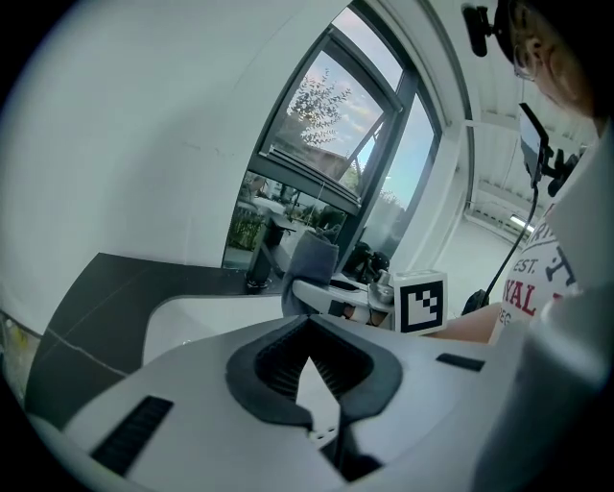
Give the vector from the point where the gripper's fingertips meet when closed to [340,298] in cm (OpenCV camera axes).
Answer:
(3.1, 1.0, 5.3)

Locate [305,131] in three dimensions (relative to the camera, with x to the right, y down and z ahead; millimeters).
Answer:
(-8, -545, 595)

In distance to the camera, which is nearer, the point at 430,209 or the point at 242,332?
the point at 242,332

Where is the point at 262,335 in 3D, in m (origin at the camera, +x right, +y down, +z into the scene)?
(-0.026, 0.053, 0.074)

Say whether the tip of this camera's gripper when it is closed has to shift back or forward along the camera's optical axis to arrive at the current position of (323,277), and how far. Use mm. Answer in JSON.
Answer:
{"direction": "forward", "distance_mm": 76}

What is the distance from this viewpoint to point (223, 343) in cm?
6.2

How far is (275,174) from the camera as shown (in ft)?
1.947

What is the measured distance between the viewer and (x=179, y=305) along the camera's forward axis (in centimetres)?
20.7

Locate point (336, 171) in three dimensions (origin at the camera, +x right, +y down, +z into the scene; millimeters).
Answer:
(168, -421, 778)

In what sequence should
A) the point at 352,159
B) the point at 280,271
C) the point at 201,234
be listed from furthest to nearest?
1. the point at 352,159
2. the point at 201,234
3. the point at 280,271

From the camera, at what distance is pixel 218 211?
0.308 m

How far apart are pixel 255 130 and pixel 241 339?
0.377 meters

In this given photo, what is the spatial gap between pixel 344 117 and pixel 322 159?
291mm

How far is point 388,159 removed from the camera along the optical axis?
0.815 m

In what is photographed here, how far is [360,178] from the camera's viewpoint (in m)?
0.887

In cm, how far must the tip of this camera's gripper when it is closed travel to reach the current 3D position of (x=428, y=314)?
12.4

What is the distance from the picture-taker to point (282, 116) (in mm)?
490

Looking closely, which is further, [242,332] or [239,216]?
[239,216]

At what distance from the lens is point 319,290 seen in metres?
0.174

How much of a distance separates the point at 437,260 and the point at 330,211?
2.994m

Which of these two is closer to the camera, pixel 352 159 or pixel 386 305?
pixel 386 305

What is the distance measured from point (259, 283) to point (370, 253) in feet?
4.432

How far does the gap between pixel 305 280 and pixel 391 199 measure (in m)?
1.398

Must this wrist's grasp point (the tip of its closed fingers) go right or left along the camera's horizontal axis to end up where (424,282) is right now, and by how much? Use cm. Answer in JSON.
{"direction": "right", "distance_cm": 11.6}

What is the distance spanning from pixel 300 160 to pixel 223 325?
2.217 feet

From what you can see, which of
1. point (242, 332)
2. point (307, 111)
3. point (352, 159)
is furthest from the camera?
point (352, 159)

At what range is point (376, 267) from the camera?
131.2cm
